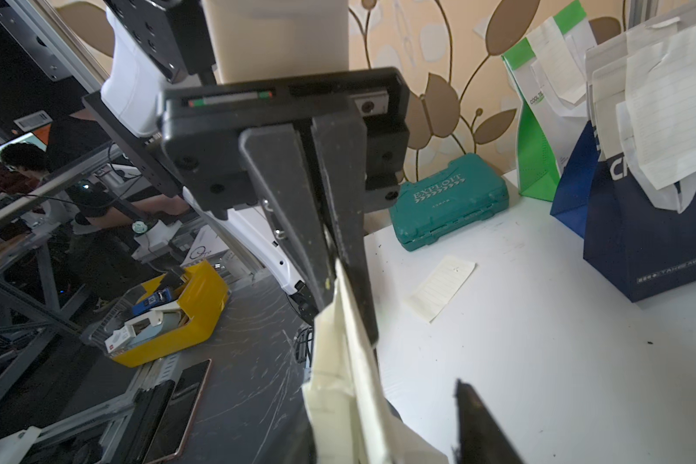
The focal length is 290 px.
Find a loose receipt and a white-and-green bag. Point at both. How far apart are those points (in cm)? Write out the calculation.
Loose receipt: pixel (442, 288), depth ≈ 52.2 cm
White-and-green bag: pixel (541, 133), depth ≈ 51.5 cm
Offset across the image ≈ 30.9 cm
Depth offset = 52.2 - 51.5 = 0.7 cm
Straight-line distance = sqrt(offset across the image^2 + depth offset^2) = sqrt(30.9^2 + 0.7^2) = 30.9 cm
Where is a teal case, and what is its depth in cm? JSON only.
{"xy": [449, 200], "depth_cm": 61.2}
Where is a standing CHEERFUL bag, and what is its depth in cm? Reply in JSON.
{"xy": [658, 236], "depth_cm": 35.0}
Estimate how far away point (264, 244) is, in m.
0.434
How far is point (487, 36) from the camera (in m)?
0.590
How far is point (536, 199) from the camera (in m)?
0.585
